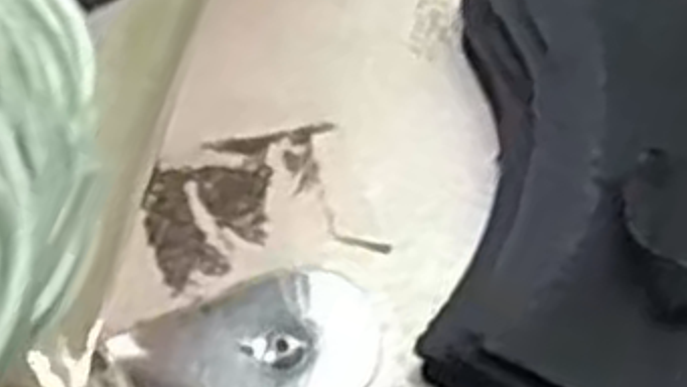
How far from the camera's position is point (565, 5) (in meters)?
0.32

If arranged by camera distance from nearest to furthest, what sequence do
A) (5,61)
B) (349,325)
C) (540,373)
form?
(5,61), (540,373), (349,325)

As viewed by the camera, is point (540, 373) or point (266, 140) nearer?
point (540, 373)

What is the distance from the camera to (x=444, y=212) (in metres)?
0.32

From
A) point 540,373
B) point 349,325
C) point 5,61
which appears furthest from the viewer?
point 349,325

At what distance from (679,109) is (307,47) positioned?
93 mm

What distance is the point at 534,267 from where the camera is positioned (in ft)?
0.96

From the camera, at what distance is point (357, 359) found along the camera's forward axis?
12.24 inches

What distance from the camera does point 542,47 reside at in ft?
1.03

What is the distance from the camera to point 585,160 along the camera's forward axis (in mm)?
303

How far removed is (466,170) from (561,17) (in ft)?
0.14

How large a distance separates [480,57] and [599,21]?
0.099ft

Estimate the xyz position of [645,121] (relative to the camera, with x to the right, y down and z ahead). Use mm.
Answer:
(65, -15, 303)

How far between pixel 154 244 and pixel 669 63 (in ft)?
0.40

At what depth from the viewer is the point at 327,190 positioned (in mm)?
329

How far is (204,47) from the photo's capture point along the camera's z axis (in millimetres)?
344

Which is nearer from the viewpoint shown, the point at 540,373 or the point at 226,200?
the point at 540,373

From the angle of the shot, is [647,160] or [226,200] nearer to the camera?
[647,160]

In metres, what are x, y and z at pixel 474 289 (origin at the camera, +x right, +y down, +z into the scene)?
(0.028, 0.020, 0.300)

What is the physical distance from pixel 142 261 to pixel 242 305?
0.03 m

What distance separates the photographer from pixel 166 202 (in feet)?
1.08

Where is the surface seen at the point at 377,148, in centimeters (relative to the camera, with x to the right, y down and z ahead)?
(0.8, -1.1, 33.3)

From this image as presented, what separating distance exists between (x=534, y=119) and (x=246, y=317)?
78mm
